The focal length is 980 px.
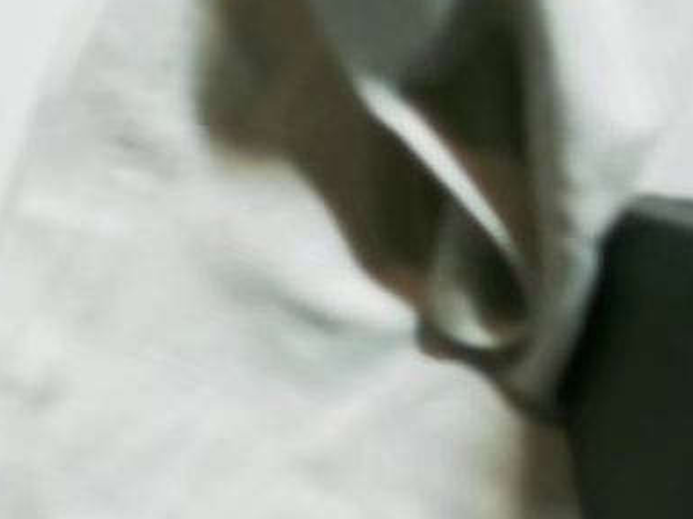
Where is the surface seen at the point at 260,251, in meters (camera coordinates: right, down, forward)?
(-0.011, -0.001, 0.118)

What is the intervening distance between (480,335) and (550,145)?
2.4 cm

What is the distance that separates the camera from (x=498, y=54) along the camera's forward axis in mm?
99

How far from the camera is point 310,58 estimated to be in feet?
0.388

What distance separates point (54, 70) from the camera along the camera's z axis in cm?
12.4

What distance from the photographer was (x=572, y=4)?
3.60 inches

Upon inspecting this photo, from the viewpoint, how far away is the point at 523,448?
0.380ft

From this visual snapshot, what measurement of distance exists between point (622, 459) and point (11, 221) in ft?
0.261

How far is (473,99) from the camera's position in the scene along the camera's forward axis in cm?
10.0

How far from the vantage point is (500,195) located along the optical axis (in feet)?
0.326

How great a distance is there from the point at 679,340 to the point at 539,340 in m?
0.020

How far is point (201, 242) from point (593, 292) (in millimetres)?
48

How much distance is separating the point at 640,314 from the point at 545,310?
0.012m

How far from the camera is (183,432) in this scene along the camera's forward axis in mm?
120

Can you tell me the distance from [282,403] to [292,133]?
33 millimetres

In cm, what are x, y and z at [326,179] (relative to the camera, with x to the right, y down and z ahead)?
(-0.3, -0.9, 11.8)

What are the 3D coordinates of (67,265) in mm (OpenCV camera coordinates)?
(-36, 1, 122)

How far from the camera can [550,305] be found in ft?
0.315
